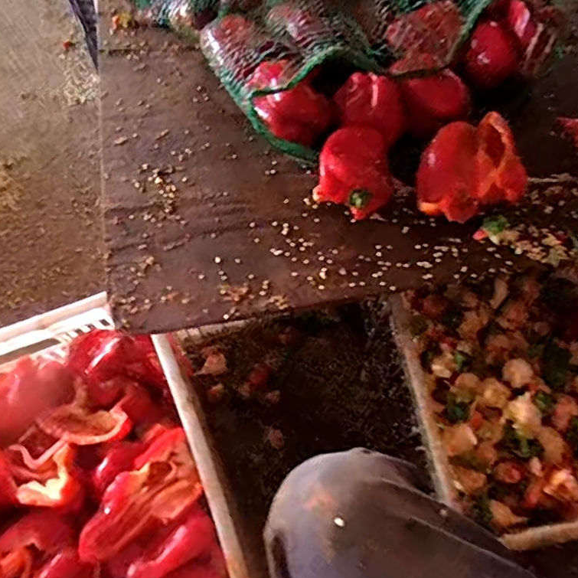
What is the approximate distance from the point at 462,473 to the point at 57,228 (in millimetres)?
866

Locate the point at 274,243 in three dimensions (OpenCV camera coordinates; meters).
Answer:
(-0.017, -0.055, 0.592)

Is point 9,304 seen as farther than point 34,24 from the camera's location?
No

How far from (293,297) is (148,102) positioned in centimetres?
34.7

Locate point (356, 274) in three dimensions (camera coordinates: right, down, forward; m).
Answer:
(0.078, -0.017, 0.577)

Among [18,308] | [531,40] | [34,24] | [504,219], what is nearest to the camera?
[504,219]

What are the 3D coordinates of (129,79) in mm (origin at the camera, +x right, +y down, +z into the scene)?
(-219, -290, 690)

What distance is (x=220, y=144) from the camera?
64.9 cm

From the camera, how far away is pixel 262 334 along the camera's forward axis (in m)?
0.915

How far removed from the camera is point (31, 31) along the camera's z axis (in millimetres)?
1273

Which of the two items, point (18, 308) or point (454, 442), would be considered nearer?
point (454, 442)

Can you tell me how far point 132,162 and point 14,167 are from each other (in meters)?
0.608

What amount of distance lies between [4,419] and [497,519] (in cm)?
57.1

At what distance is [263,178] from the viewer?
629mm

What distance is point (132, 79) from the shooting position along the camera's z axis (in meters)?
0.690

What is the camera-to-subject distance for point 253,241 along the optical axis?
593 mm

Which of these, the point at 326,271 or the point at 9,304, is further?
the point at 9,304

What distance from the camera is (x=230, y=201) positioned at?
2.010ft

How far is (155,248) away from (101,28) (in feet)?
1.296

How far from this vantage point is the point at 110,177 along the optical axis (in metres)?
0.616

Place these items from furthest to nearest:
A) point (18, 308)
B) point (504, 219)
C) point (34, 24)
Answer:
point (34, 24)
point (18, 308)
point (504, 219)

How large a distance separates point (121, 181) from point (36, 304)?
0.442 meters

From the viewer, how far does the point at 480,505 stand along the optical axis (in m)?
0.590
